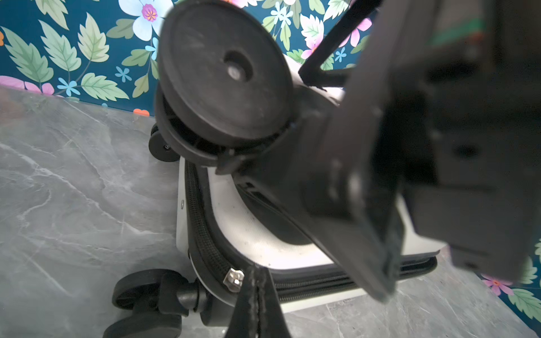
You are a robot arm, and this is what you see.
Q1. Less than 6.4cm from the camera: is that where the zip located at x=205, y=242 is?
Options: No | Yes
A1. No

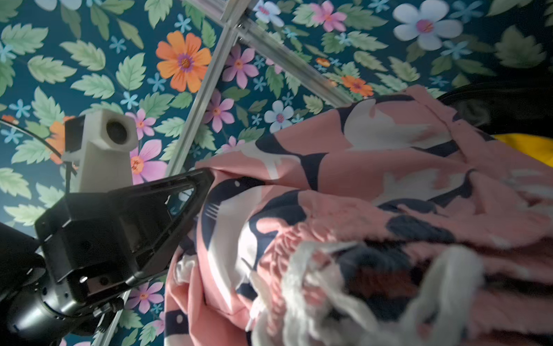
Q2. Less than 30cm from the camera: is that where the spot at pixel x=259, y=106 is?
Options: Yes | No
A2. No

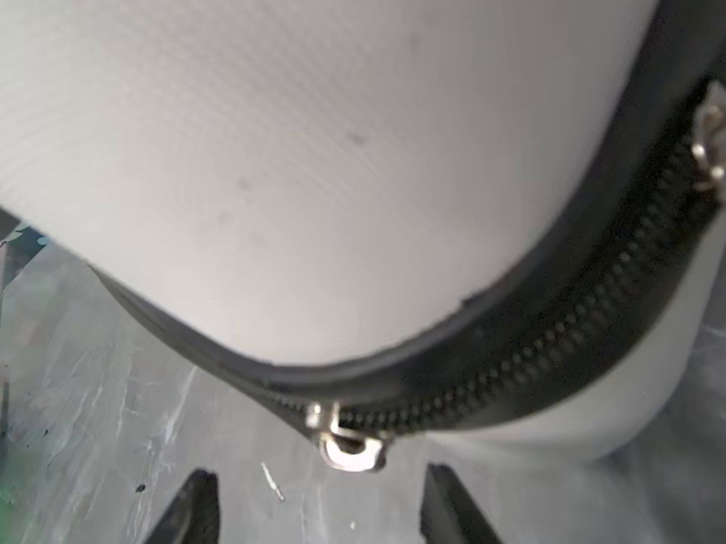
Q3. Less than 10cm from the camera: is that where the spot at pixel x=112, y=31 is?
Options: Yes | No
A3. Yes

